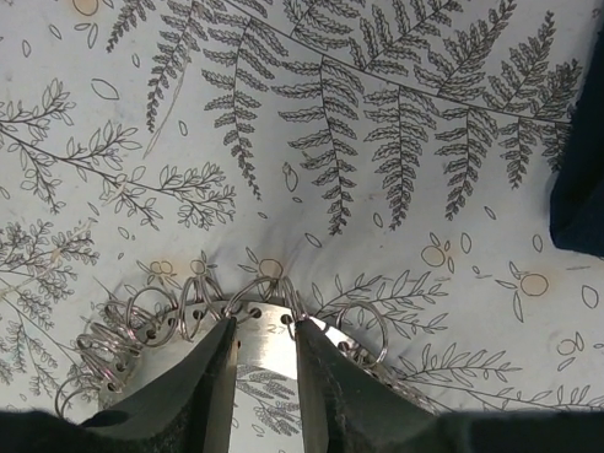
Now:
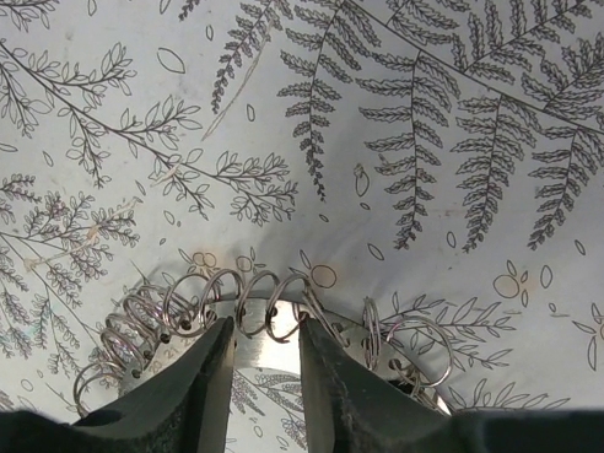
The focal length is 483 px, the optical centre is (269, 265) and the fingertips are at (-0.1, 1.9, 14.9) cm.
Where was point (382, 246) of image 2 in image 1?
[318, 234]
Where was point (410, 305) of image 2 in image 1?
[352, 284]
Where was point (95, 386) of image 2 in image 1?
[76, 401]
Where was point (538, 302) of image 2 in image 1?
[463, 267]
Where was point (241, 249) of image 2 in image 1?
[193, 254]
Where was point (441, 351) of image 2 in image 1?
[386, 324]
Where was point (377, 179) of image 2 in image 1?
[304, 174]
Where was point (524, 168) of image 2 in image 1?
[430, 148]
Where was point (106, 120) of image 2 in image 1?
[53, 151]
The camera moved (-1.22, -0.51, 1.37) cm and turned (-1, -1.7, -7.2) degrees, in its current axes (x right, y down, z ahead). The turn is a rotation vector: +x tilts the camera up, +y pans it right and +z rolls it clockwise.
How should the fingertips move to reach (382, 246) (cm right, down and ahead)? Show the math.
In image 1: (318, 234)
Lens distortion: small
Without the rotation = (318, 234) rotated by (1, 1.7, 7.2) degrees = (337, 233)
Shift in x = 337 - 382 = -45 px
Pixels from centre = 337 - 269 = 68 px
Depth = (focal length * move right - pixels from centre * move ahead) / shift = (483 * (-1.22) - 68 * 1.37) / (-45) = (-589.26 - 93.16) / (-45) = -682.42 / (-45) = 15.2 cm
Right of the camera = (x - centre x) * depth / focal length = (382 - 269) * 15.2 / 483 = 3.6 cm
Down from the camera = (y - centre y) * depth / focal length = (246 - 265) * 15.2 / 483 = -0.6 cm
Offset = (right, down, depth) - fingertips = (3.6, -0.6, 15.2) - (-0.1, 1.9, 14.9) = (3.7, -2.5, 0.3) cm
Between the fingers? no
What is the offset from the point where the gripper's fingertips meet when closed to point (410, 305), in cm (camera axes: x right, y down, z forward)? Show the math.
In image 1: (352, 284)
Lens distortion: small
Without the rotation = (352, 284) rotated by (1, 1.7, 7.2) degrees = (364, 287)
Shift in x = 364 - 410 = -46 px
Pixels from centre = 364 - 269 = 95 px
Depth = (focal length * move right - pixels from centre * move ahead) / shift = (483 * (-1.22) - 95 * 1.37) / (-46) = (-589.26 - 130.15) / (-46) = -719.41 / (-46) = 15.6 cm
Right of the camera = (x - centre x) * depth / focal length = (410 - 269) * 15.6 / 483 = 4.6 cm
Down from the camera = (y - centre y) * depth / focal length = (305 - 265) * 15.6 / 483 = 1.3 cm
Offset = (right, down, depth) - fingertips = (4.6, 1.3, 15.6) - (-0.1, 1.9, 14.9) = (4.7, -0.6, 0.7) cm
Between the fingers? maybe
